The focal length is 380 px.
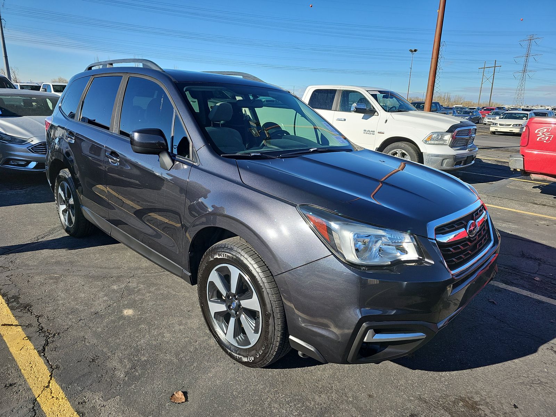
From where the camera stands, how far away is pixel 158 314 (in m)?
3.05

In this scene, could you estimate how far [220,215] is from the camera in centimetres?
235

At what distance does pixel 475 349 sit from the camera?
2.71 metres

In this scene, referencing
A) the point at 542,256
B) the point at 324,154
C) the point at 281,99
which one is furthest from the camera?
the point at 542,256

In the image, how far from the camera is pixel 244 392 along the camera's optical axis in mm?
2254

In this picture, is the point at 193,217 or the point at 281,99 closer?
the point at 193,217

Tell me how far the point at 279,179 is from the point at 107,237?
3139 millimetres

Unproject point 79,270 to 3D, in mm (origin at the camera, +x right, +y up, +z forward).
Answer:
(-1927, -599, 3732)

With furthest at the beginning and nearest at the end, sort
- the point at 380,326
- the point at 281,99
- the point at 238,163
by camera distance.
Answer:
1. the point at 281,99
2. the point at 238,163
3. the point at 380,326

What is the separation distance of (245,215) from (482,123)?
46738 mm

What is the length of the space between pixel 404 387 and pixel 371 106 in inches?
297

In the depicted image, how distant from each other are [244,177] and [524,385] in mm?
2156

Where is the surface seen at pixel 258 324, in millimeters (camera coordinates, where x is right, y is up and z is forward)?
(-119, -689, 2293)

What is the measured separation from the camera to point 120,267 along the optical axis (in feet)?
12.6

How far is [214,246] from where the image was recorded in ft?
8.04

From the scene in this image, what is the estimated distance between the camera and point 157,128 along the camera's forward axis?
116 inches

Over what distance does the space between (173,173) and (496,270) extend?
238 centimetres

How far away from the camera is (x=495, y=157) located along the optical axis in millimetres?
13625

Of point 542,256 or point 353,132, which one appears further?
point 353,132

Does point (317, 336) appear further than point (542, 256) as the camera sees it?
No

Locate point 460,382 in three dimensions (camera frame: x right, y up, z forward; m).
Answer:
(1.13, -1.08, 2.38)

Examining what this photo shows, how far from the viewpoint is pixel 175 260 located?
283 cm

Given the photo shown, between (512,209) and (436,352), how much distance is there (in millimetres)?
4933
